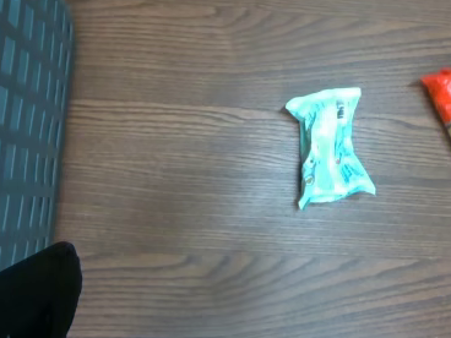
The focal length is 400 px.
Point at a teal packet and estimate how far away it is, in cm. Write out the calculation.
Position in the image: (336, 178)
Opposite edges: (321, 90), (337, 199)
Apparent size = √((337 - 321)² + (199 - 90)²) = 110 px
Physical size ≈ 12.1 cm
Distance from the camera = focal length · physical size / apparent size = 400 · 12.1 / 110 = 44.0 cm
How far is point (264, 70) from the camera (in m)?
0.47
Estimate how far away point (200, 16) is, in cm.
47.1
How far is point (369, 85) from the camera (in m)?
0.47
